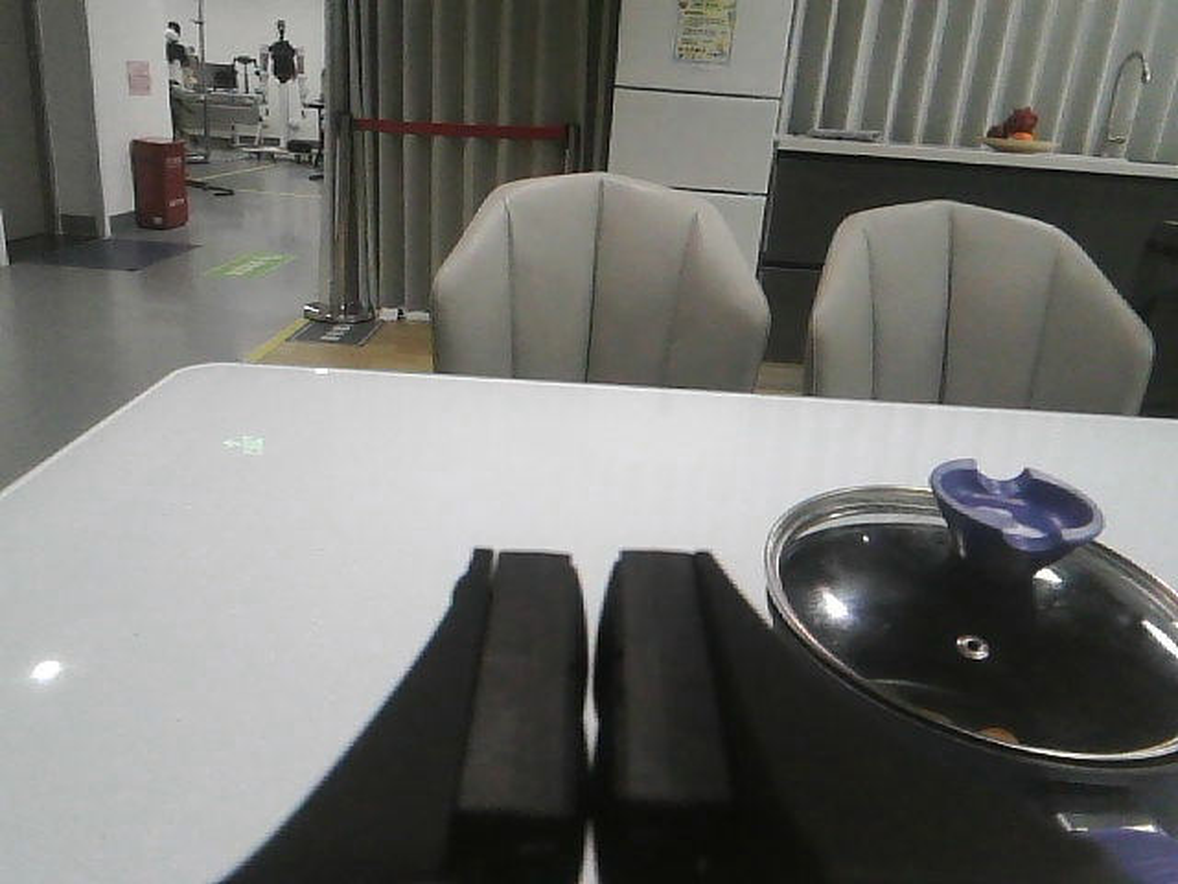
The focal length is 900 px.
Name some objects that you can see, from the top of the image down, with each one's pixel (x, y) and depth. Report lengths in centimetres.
- beige chair: [588, 277], 138.0 cm
- beige chair: [950, 302], 137.3 cm

